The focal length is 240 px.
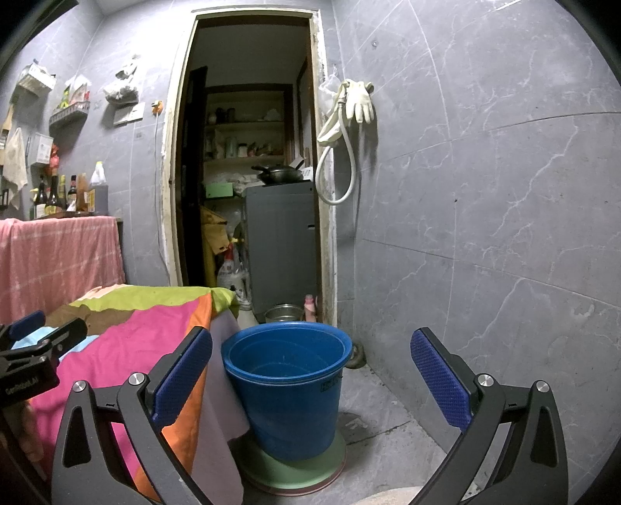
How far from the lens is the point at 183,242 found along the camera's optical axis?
1.053 meters

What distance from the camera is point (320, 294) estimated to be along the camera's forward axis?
3.851 feet

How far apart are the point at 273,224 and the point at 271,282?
0.343m

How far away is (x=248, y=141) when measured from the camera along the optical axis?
6.805 ft

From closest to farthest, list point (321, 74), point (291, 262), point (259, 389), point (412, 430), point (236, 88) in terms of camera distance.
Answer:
point (259, 389) → point (412, 430) → point (321, 74) → point (291, 262) → point (236, 88)

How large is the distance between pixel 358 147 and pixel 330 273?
23.04 inches

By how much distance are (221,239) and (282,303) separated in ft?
2.659

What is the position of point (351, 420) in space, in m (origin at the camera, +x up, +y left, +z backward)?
(-0.569, -0.154, -0.691)

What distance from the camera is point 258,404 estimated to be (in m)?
0.365

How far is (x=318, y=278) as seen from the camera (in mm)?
1189

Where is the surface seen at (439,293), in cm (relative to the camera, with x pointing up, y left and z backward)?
(-9.3, -35.2, -56.6)

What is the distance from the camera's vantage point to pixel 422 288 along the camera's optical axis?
635 mm

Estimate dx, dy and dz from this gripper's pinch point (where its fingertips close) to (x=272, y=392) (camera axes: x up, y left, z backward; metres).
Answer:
(-0.182, 0.059, -0.218)

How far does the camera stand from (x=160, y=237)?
2.906ft

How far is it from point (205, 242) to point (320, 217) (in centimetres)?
111.0

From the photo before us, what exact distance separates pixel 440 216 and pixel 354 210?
0.543 meters

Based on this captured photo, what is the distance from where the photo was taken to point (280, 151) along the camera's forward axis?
2160mm

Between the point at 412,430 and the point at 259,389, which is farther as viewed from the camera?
the point at 412,430

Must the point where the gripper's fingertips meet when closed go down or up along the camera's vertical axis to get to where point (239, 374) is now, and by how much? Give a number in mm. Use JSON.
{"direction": "down", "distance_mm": 157}

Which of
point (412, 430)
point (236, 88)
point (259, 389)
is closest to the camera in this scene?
point (259, 389)

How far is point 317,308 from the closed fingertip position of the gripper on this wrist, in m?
1.148

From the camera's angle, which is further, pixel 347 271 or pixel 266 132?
pixel 266 132

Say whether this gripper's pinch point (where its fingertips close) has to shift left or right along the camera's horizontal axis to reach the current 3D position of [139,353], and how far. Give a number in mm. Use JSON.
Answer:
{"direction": "left", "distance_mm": 249}

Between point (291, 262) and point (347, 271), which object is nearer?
point (347, 271)

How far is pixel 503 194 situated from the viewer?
34.0 centimetres

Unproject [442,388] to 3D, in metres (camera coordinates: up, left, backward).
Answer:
(-0.052, -0.054, -0.075)

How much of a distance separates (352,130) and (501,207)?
2.649ft
